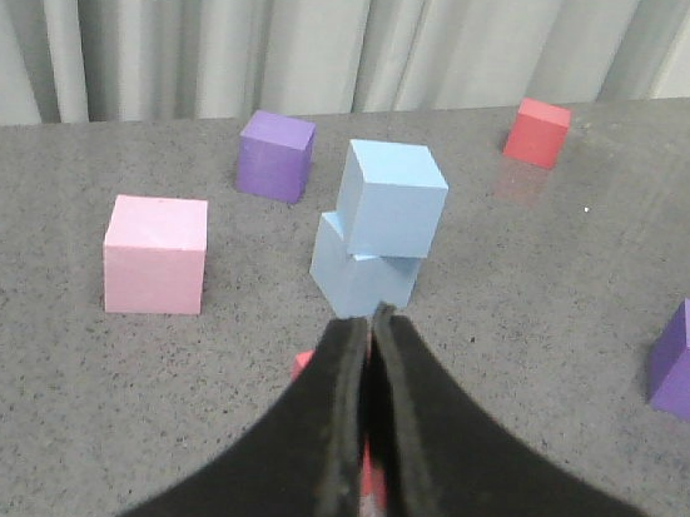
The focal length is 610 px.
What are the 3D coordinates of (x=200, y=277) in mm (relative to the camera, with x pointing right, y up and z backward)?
(-97, -12, -422)

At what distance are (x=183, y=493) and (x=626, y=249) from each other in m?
0.636

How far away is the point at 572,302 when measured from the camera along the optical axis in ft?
1.753

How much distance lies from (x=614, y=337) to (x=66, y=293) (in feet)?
1.384

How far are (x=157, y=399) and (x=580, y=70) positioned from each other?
33.51 inches

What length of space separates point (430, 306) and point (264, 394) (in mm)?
161

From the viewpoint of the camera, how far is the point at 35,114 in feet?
2.018

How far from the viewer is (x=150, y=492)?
33.8cm

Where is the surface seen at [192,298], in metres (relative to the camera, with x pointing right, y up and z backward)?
(-0.106, -0.027, -0.434)

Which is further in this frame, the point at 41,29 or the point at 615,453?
the point at 41,29

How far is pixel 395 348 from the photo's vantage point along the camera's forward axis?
0.103 meters

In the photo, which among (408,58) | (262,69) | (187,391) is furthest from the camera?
(408,58)

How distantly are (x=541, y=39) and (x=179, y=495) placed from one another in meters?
0.917

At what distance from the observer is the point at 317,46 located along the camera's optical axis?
0.711m

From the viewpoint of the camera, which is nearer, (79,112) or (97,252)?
(97,252)

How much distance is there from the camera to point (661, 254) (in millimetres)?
627

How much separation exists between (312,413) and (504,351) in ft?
1.345

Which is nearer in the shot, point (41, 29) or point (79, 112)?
point (41, 29)

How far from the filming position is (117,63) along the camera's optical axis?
2.086 ft

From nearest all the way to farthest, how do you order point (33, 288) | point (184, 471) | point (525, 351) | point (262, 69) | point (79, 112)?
point (184, 471) → point (33, 288) → point (525, 351) → point (79, 112) → point (262, 69)

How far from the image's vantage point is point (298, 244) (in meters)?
0.531

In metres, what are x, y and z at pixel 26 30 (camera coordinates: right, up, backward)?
(-0.297, 0.214, -0.577)

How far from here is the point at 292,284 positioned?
0.486m
